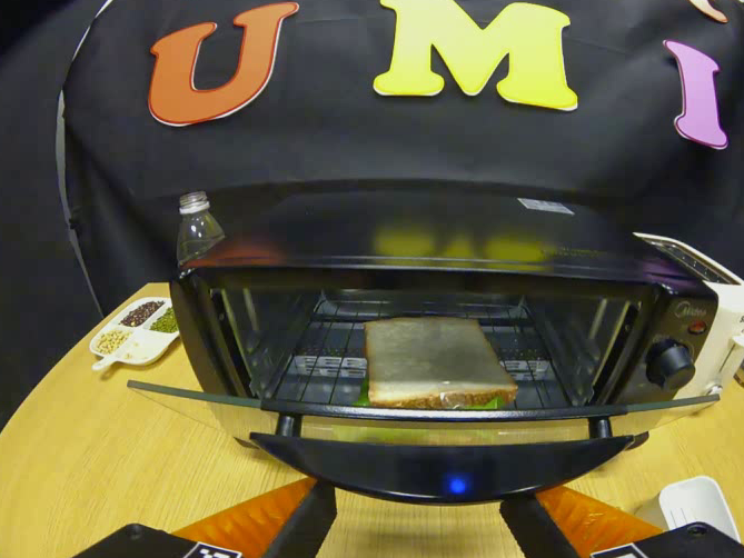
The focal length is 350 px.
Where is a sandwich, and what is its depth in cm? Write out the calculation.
Position in the image: (436, 365)
Opposite edges: (367, 362), (499, 362)
Size in pixels = 499 - 367 = 132 px
Physical size ≈ 9.8 cm
Distance = focal length * physical size / size in pixels = 350 * 9.8 / 132 = 26.0 cm
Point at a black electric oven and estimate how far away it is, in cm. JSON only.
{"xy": [429, 287], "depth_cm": 16.0}
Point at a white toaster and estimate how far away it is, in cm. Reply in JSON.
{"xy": [724, 321], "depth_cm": 23.0}
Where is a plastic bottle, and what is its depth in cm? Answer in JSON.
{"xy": [197, 226], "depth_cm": 27.7}
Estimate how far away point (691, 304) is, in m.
0.158
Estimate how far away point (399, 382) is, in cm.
23.9
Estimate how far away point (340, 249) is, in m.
0.175
